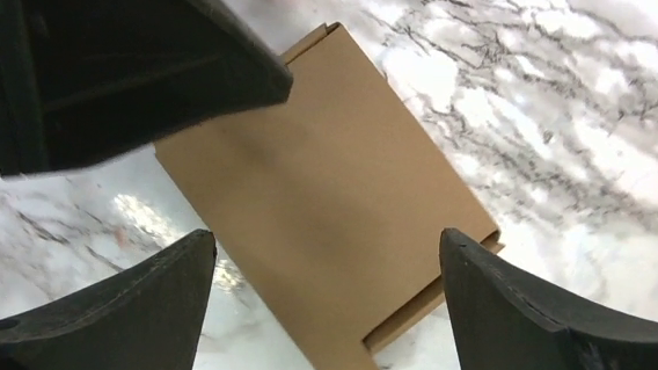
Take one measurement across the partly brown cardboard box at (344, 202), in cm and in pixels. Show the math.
Actual span ≈ 10.5 cm
Endpoints: (247, 277), (429, 138)
Apparent span = √((429 − 247)² + (277 − 138)²) = 229 px
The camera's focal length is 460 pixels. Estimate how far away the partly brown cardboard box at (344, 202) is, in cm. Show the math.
Depth = focal length × actual span / apparent span = 460 × 10.5 / 229 = 21.1 cm
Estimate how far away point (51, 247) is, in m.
0.235
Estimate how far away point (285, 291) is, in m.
0.206
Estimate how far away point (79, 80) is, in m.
0.105
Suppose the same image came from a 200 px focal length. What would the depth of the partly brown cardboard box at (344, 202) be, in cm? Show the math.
Depth = focal length × actual span / apparent span = 200 × 10.5 / 229 = 9.2 cm
